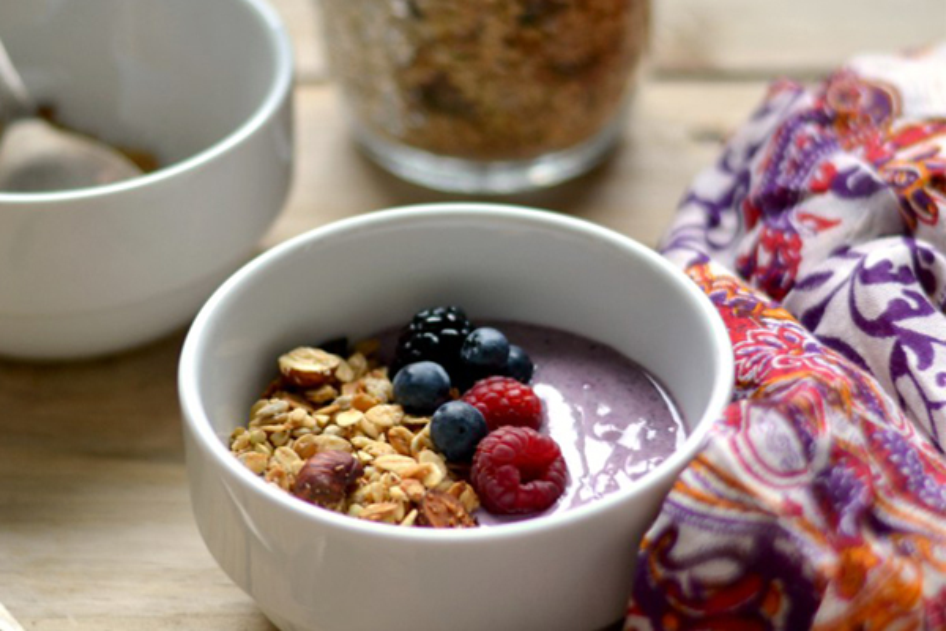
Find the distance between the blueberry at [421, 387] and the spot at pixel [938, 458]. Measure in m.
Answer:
Roughly 0.119 m.
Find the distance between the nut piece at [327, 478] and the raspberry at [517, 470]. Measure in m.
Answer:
Roughly 0.042 m.
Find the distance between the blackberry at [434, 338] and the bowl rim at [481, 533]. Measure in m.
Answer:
Roughly 0.087 m.
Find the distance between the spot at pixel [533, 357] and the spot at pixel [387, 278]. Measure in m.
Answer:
Roughly 0.042 m.
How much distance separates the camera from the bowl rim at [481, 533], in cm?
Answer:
Roughly 45.2 cm.
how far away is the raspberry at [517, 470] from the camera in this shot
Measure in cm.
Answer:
Roughly 48.9 cm.
